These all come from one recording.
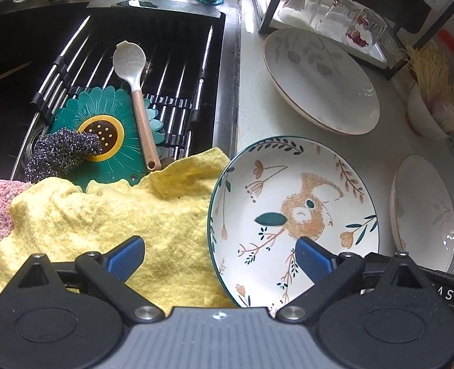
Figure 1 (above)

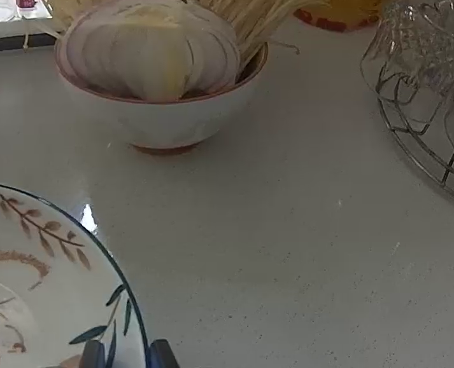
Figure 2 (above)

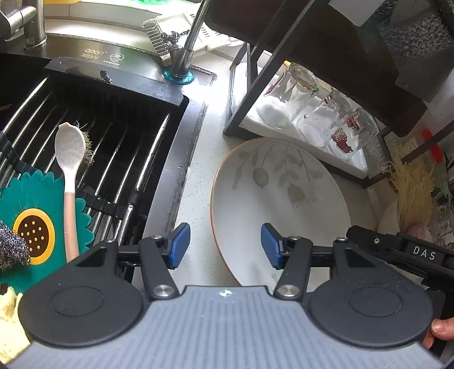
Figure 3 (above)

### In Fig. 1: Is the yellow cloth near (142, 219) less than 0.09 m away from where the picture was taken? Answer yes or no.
No.

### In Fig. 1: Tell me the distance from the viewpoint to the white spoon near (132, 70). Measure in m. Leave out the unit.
0.321

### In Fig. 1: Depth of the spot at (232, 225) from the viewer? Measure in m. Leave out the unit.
0.215

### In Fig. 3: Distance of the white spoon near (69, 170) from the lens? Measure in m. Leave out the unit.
0.212

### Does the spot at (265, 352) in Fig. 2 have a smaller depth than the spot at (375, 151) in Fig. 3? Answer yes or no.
Yes.

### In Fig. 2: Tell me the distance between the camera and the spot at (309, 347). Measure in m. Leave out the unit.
0.212

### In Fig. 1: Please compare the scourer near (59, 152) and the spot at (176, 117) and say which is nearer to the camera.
scourer near (59, 152)

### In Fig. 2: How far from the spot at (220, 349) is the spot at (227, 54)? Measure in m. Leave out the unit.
0.135

